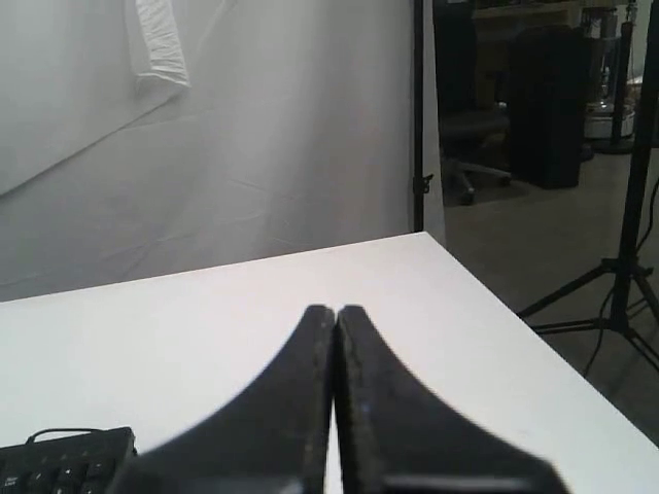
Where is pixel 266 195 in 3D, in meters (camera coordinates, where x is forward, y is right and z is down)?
(1.040, -0.128, -0.063)

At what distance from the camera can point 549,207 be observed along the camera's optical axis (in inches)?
98.71

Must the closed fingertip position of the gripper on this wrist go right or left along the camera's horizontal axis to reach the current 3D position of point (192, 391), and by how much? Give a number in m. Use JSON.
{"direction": "left", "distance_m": 0.115}

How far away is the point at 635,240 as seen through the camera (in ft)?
3.640

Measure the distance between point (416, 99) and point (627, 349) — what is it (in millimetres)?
963

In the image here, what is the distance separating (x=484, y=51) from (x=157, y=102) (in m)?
2.399

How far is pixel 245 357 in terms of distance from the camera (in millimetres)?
463

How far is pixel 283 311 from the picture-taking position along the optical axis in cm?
53.3

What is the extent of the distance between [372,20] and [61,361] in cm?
77.9

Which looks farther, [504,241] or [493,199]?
[493,199]

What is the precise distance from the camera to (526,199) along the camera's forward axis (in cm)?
264.2

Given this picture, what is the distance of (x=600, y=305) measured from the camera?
5.331 feet

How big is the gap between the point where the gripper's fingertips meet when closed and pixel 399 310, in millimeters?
403

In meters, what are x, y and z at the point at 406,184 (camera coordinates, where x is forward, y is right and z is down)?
(1.104, 0.169, -0.090)

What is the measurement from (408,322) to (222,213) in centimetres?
62.7

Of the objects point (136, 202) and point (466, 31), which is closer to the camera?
point (136, 202)

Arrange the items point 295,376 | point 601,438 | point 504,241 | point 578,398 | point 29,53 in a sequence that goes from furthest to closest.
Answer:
point 504,241 → point 29,53 → point 578,398 → point 601,438 → point 295,376

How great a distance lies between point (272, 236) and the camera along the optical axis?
1.070 meters

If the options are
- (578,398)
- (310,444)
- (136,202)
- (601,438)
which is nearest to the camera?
(310,444)

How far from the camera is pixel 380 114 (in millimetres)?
1034

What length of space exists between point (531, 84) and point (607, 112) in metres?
1.021

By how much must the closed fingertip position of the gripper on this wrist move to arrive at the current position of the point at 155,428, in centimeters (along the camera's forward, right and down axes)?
(26.9, -13.3, 12.0)

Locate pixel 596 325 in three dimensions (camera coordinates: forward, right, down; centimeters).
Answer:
(123.7, 64.7, 24.1)

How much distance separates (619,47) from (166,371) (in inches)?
141.70

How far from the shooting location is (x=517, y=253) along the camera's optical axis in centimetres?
206.7

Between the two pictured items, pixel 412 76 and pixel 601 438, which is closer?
pixel 601 438

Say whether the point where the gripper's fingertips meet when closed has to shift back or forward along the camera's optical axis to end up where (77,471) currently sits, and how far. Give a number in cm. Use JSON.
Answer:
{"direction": "forward", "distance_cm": 20.3}
